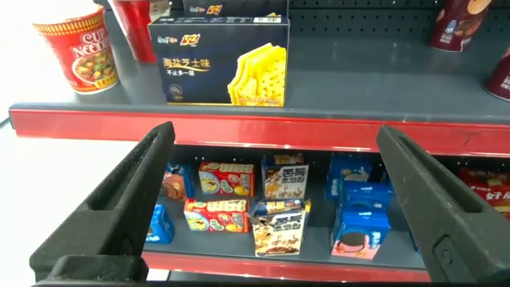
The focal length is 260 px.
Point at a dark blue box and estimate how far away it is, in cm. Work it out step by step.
Location: (225, 61)
Edges: (157, 60), (286, 62)
Span in pixels = √((286 − 157)² + (62 − 60)²) = 129 px
Physical span ≈ 16.0 cm
Distance = focal length × physical span ÷ span in pixels = 260 × 16.0 ÷ 129 = 32.2 cm
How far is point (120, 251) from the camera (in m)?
0.07
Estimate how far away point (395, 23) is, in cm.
51.7
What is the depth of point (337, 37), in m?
0.54
